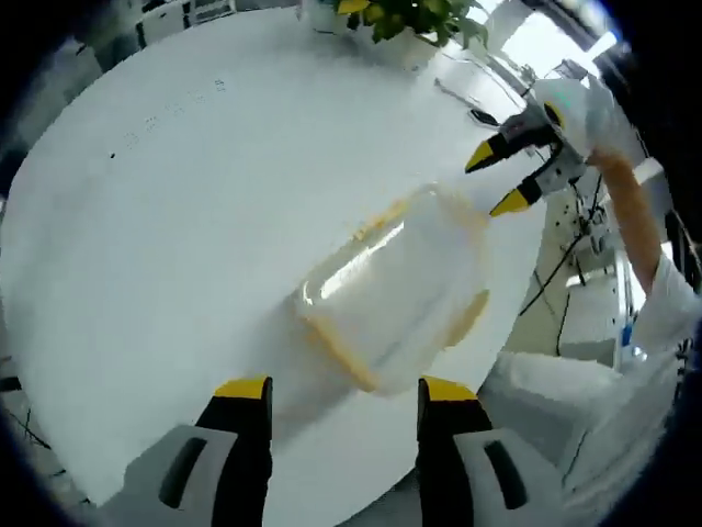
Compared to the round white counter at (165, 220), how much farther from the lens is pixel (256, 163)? about 0.043 m
